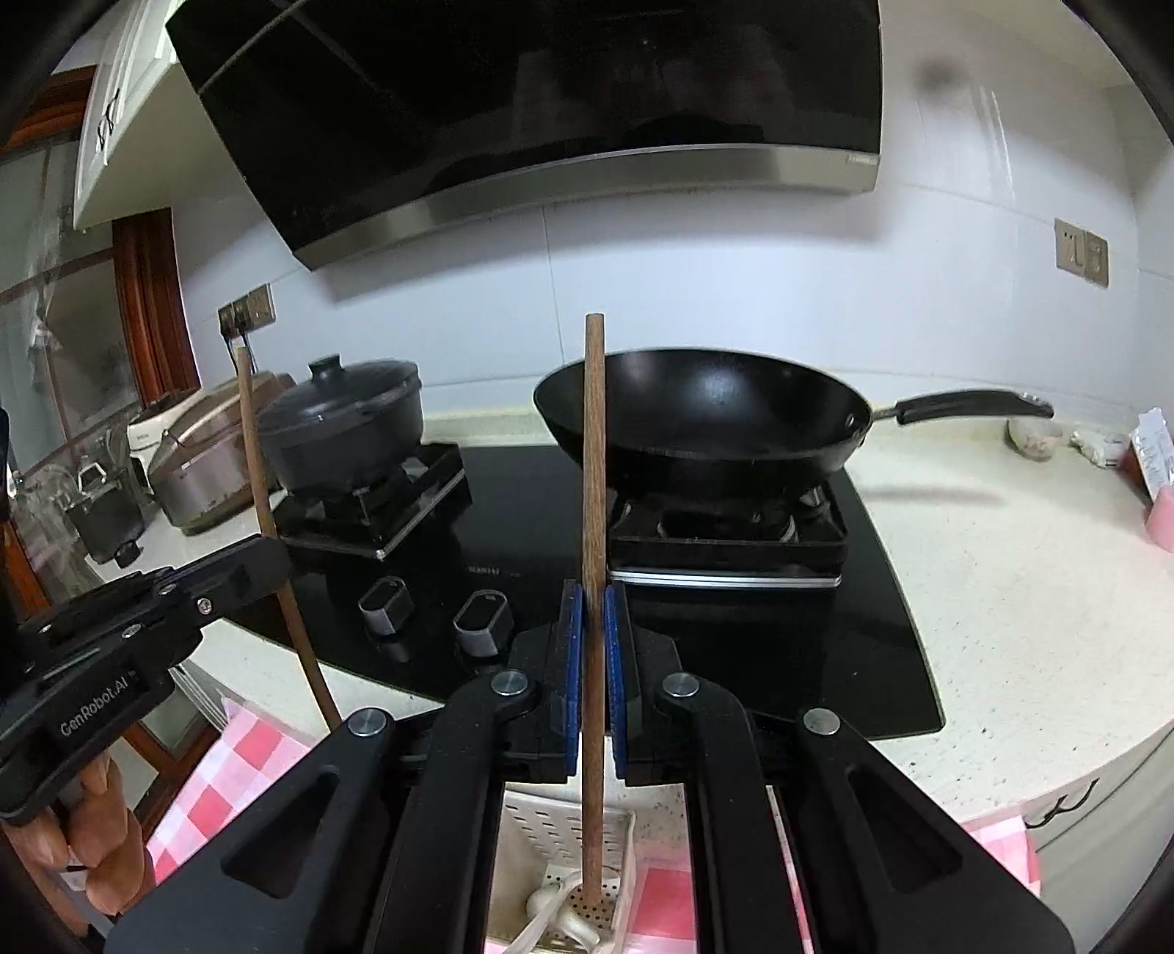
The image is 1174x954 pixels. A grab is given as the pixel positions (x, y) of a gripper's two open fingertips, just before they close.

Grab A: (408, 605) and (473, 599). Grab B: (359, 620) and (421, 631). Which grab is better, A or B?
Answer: B

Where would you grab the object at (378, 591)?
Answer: [[372, 643], [413, 595]]

